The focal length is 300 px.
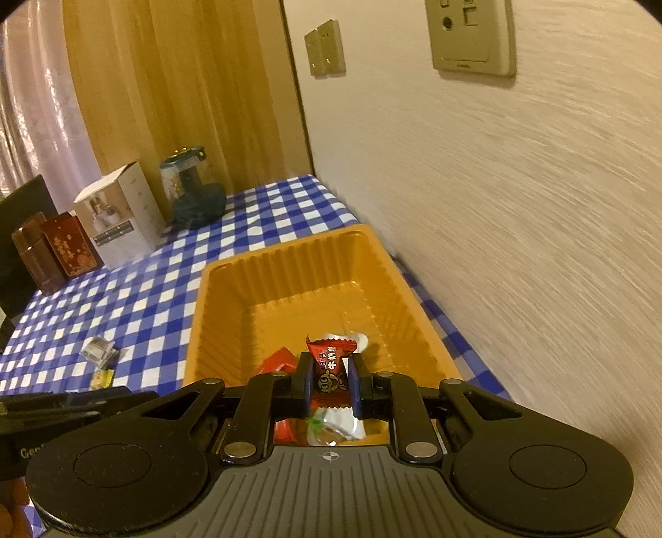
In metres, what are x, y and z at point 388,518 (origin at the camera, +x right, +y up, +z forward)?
(0.010, -0.038, 0.039)

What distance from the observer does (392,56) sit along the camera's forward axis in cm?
24.8

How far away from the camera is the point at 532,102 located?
0.13m

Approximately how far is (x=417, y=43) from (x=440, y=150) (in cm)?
10.5

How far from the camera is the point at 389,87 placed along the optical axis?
28.2 centimetres

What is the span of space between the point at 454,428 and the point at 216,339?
0.28 meters

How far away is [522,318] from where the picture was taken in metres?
0.21

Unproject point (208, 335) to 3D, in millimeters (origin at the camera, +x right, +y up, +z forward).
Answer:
(-123, -51, 296)

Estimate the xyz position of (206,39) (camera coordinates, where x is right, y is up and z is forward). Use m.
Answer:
(-0.273, 0.546, 0.484)

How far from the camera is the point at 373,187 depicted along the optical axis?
0.43 metres

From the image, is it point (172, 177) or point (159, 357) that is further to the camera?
point (172, 177)

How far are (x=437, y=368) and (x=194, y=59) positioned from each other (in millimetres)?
740

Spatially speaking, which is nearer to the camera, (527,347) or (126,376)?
(527,347)

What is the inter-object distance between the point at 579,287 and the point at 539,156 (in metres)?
0.09

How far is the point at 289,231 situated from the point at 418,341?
358 millimetres

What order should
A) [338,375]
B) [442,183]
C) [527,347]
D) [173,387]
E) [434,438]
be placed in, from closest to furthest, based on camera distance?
1. [434,438]
2. [338,375]
3. [527,347]
4. [442,183]
5. [173,387]

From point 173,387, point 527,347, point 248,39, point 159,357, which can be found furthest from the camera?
point 248,39

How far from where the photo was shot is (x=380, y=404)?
0.09m

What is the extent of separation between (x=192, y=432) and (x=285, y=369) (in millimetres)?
220

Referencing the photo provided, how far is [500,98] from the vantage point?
15.6 centimetres

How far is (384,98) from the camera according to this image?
0.996 ft

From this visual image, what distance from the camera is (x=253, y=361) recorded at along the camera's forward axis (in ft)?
1.08

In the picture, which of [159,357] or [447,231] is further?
[159,357]
